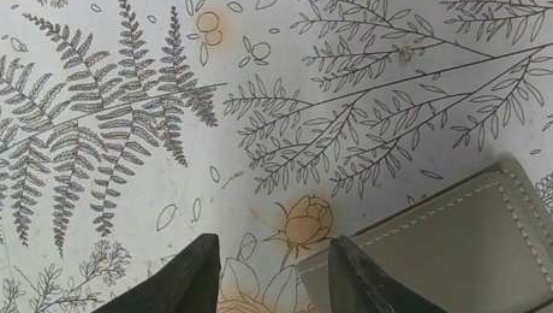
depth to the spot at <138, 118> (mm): 205
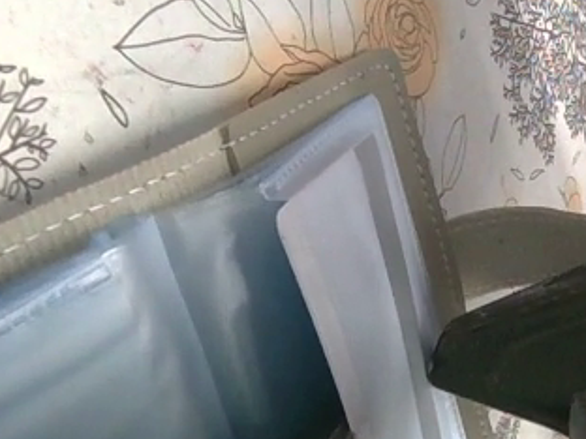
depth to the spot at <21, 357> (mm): 99
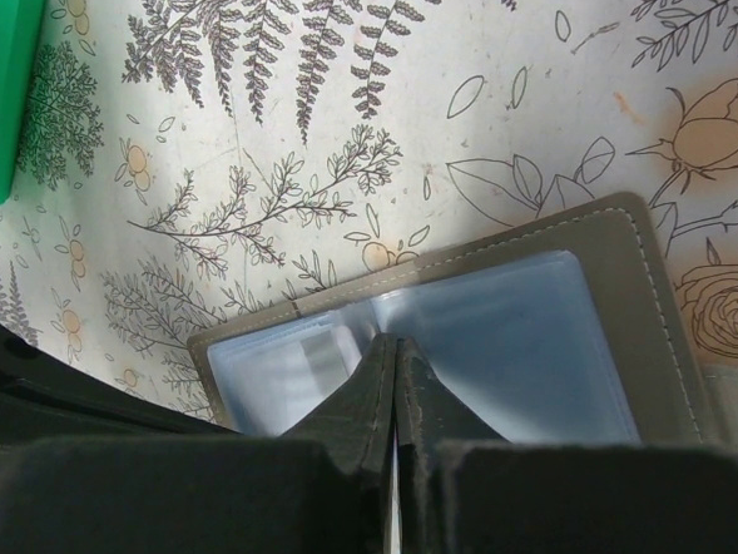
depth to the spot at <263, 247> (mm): 176
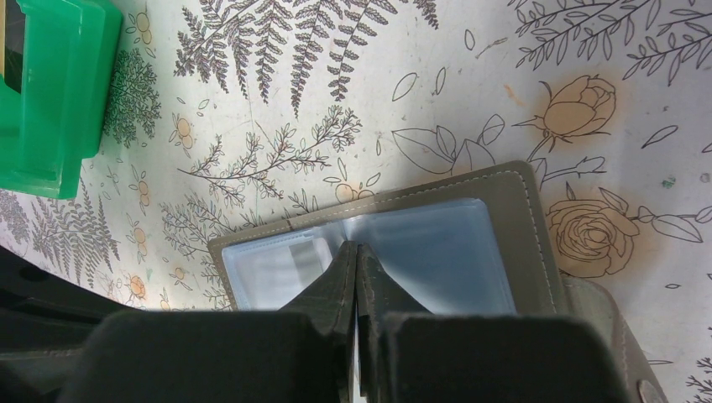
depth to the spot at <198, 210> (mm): 205
